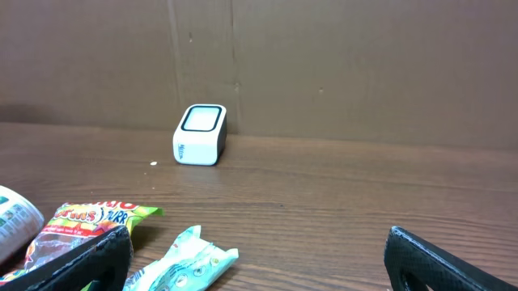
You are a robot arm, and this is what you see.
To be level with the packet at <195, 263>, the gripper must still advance 0.116m.
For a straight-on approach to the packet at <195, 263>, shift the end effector 0.062m to the left and 0.145m down.
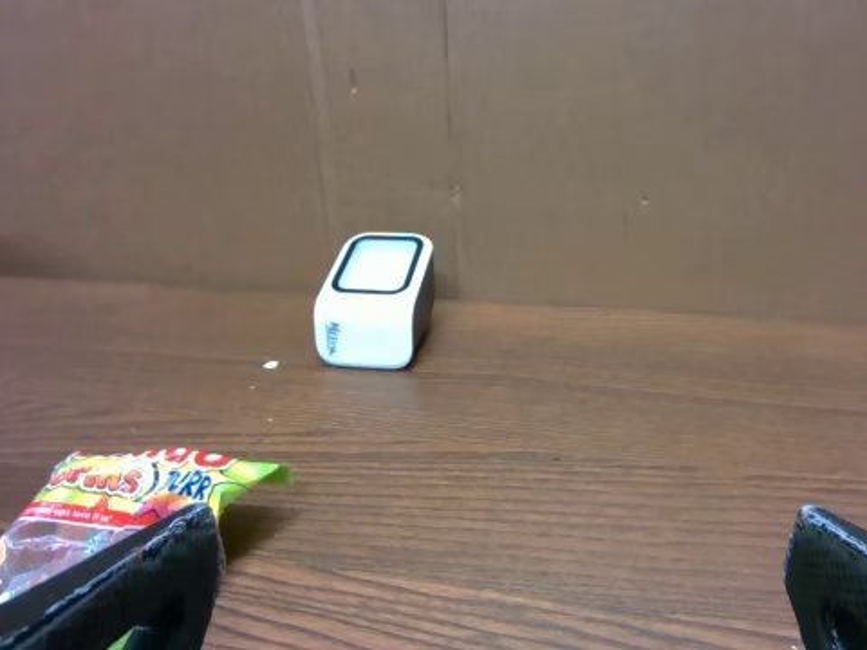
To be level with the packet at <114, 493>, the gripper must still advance 0.171m.
